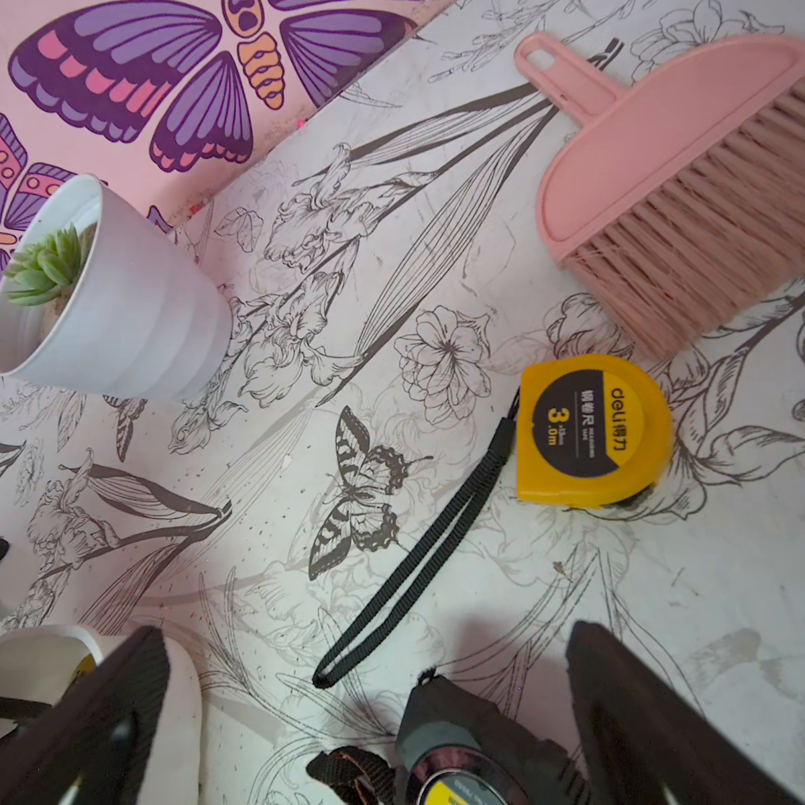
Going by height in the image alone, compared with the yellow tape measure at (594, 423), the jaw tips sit lower.
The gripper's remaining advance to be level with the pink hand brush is 14.3 cm.
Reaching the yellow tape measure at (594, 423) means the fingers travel 8.5 cm to the right, 0.3 cm up and 8.6 cm forward.
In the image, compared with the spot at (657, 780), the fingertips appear higher.
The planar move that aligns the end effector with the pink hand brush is 14.7 cm to the right and 8.2 cm up.
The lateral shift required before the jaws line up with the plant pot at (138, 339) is 14.3 cm to the left.
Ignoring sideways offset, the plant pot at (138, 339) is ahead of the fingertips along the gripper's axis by 20.0 cm.
